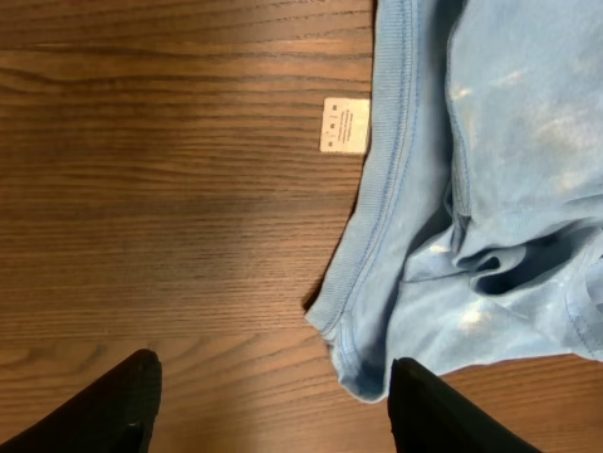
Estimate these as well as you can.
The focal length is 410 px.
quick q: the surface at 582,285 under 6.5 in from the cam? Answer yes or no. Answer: No
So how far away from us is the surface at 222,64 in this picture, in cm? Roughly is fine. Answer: Approx. 18 cm
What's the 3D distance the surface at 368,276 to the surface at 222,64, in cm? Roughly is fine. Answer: Approx. 14 cm
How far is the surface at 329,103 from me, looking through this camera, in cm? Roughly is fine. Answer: Approx. 20 cm
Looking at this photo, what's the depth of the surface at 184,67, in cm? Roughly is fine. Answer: Approx. 18 cm
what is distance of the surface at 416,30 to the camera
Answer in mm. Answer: Approx. 187 mm
